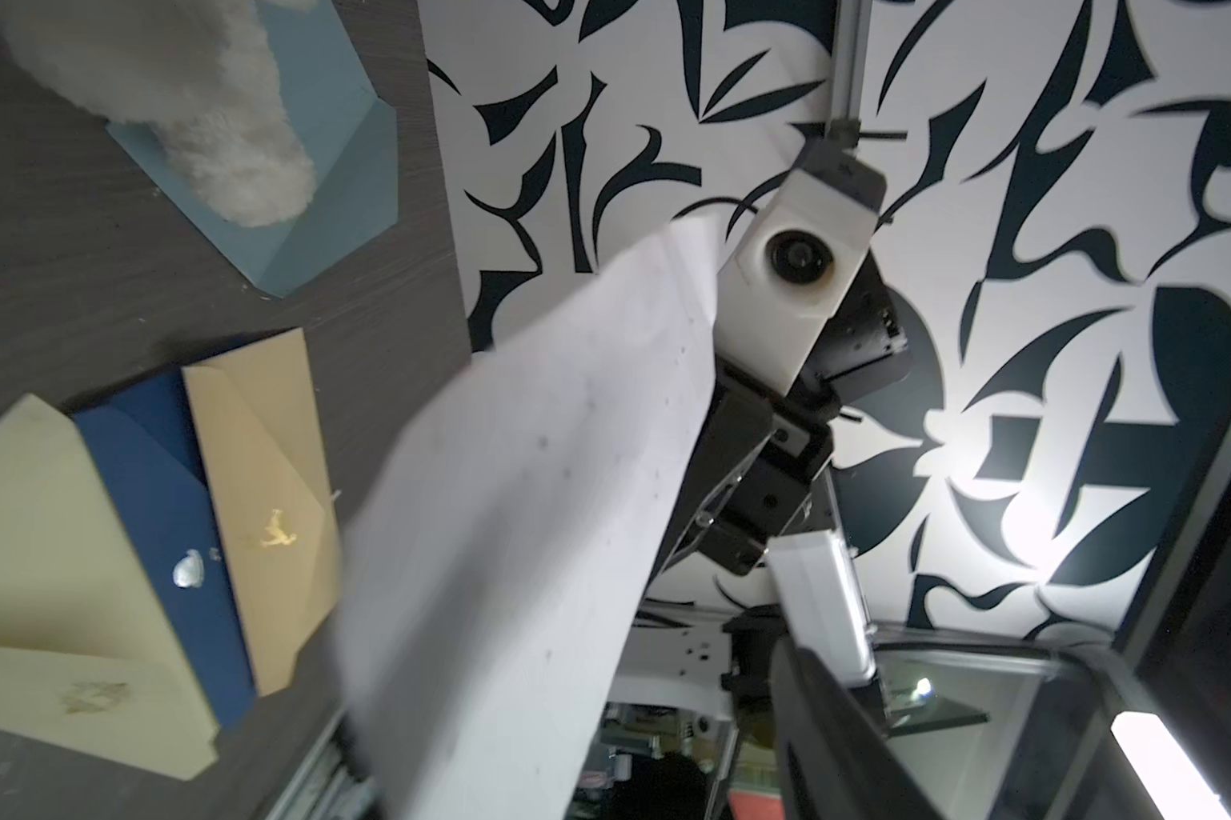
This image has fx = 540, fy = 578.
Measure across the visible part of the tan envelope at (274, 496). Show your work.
True span ≈ 21.9 cm
Edges: (241, 347), (306, 640)
Span in pixels = √((306 - 241)² + (640 - 347)²) = 300 px
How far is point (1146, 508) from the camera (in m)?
0.709
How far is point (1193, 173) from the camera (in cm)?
56.2
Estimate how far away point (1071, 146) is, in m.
0.569
